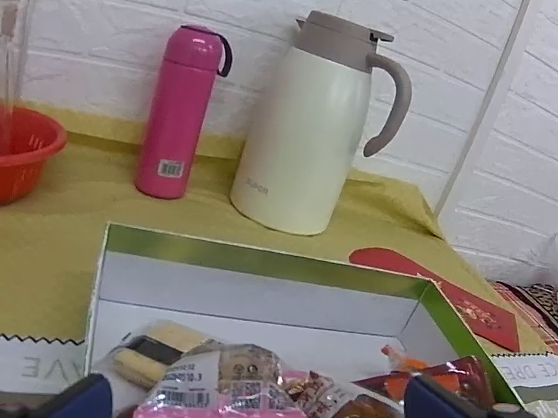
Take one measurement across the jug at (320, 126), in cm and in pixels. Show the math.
Real span ≈ 14.9 cm
Edges: (259, 97), (375, 153)
Span in the image = √((375 - 259)² + (153 - 97)²) = 129 px
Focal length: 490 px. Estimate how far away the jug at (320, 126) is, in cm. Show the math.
Depth = focal length · real span / span in the image = 490 · 14.9 / 129 = 56.6 cm
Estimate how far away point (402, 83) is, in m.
0.490
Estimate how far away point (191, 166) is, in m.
0.563
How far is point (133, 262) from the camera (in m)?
0.347
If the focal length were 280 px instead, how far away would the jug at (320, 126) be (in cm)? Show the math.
Depth = focal length · real span / span in the image = 280 · 14.9 / 129 = 32.3 cm
